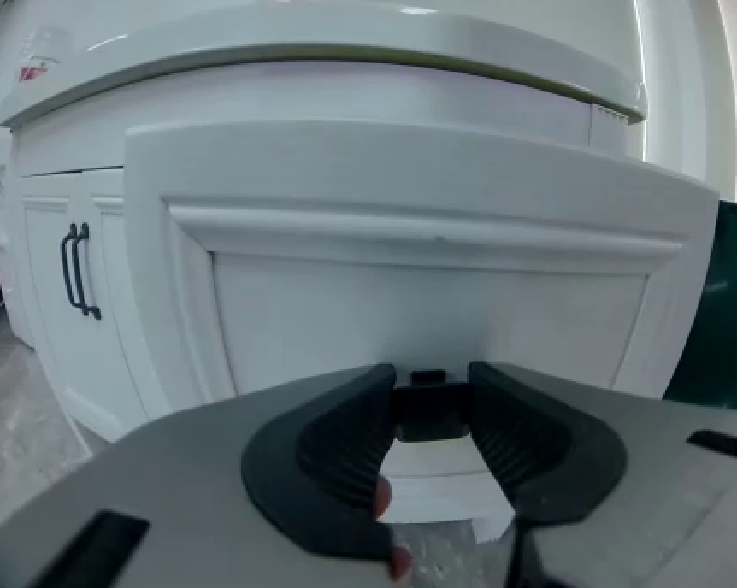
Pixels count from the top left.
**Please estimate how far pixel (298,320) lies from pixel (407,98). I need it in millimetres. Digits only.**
182

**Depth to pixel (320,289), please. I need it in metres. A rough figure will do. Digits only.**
0.10

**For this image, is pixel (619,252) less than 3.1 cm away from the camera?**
No.

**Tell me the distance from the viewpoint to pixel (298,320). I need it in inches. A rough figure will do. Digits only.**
4

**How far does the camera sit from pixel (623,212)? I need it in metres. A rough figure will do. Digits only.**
0.07

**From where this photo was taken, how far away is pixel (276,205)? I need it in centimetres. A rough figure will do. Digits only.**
8

